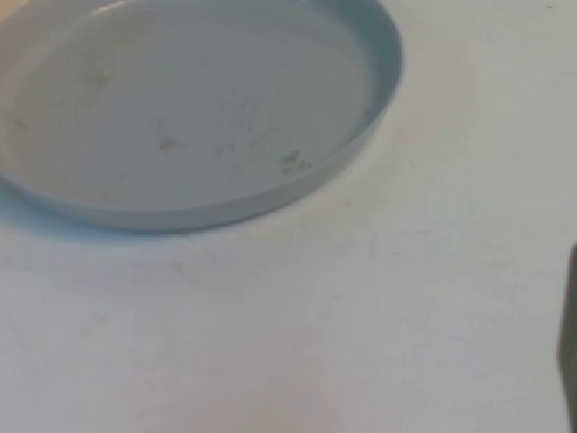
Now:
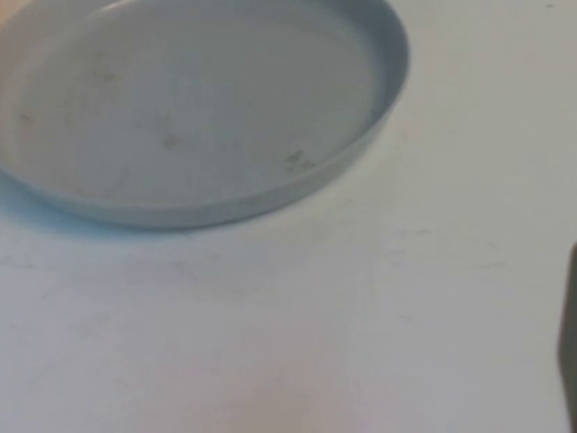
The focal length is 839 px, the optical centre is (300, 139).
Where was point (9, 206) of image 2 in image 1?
[3, 209]
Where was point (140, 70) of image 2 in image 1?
[135, 72]
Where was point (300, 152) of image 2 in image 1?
[296, 153]
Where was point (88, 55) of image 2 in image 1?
[83, 57]
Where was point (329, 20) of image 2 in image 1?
[324, 22]
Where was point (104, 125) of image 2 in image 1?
[99, 127]
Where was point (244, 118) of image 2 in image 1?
[239, 119]
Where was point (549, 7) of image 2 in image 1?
[543, 8]
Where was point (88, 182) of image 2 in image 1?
[84, 184]
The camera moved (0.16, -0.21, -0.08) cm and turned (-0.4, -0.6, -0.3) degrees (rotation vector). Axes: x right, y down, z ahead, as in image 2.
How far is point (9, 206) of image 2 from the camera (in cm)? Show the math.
In image 1: (3, 209)
Lens distortion: small
With the camera's turn undone = (3, 209) rotated by (0.4, 0.6, 0.3) degrees = (13, 201)
Parallax in y = 201 − 206 = -5 px, too small to triangulate
Depth by eye ≈ 31.7 cm
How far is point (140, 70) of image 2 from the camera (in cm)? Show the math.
In image 1: (135, 72)
Lens distortion: small
With the camera's turn undone = (135, 72) rotated by (0.4, 0.6, 0.3) degrees = (144, 65)
Parallax in y = 65 − 70 = -5 px, too small to triangulate
Depth by eye ≈ 37.4 cm
